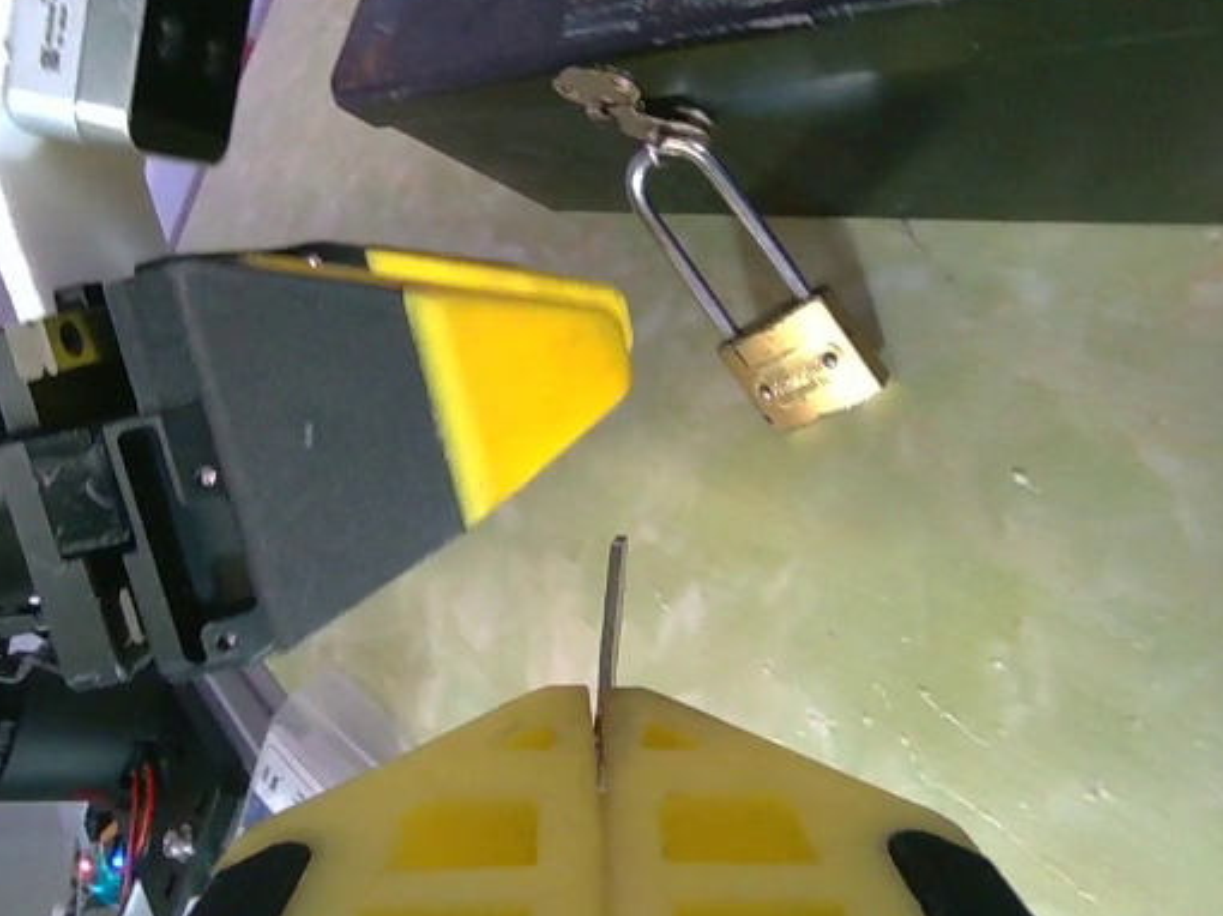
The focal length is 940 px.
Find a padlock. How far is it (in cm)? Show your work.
Location: (797, 360)
Endpoints: (642, 145), (838, 412)
Span in the image = √((838 − 642)² + (412 − 145)²) = 331 px
True span ≈ 7.3 cm
Depth = focal length × true span / span in the image = 940 × 7.3 / 331 = 20.7 cm
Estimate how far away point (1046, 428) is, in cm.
18.3
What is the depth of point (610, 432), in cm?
27.3
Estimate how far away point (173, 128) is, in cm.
16.5
